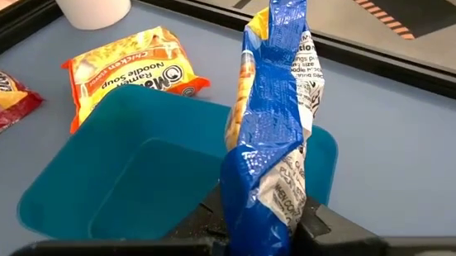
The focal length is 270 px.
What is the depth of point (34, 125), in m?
0.298
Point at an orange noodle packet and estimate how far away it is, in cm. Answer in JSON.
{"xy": [144, 60], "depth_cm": 29.1}
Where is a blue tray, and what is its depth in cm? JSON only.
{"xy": [129, 177], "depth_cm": 24.8}
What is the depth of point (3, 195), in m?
0.252
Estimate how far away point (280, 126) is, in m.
0.073
